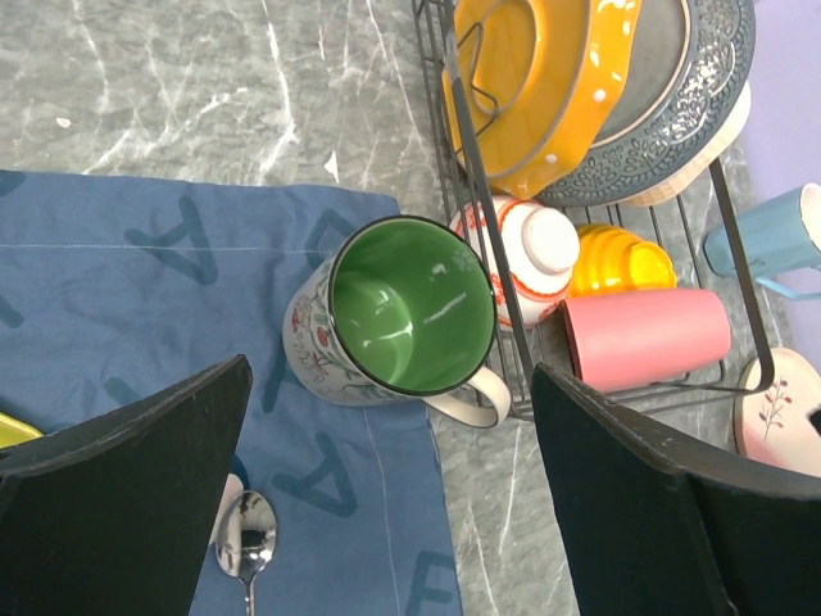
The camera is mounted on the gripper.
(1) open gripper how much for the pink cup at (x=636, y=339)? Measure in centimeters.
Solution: About 6.8 cm, judging by the image.
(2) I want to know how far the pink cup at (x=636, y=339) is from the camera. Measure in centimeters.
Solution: It's roughly 35.3 cm from the lens.
